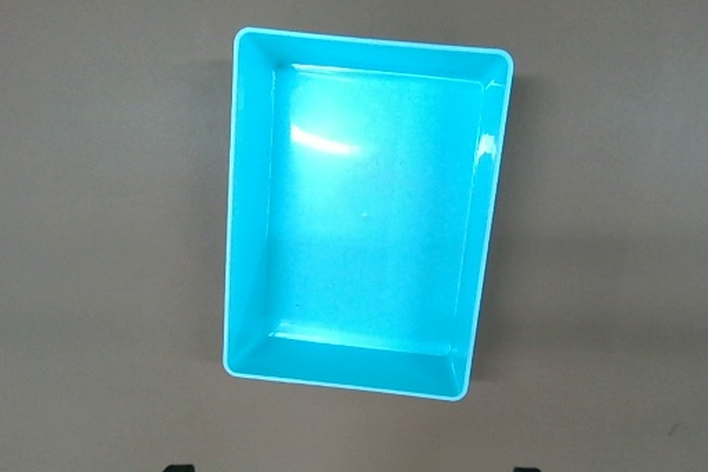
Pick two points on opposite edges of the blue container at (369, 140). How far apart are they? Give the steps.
True size ~ 32.3 cm
Opposite edges: (345, 386), (375, 40)
Size in the image = sqrt((375 - 345)**2 + (386 - 40)**2) = 347 px
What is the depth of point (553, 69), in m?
0.545
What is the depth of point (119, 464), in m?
0.673
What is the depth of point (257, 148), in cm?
53.8
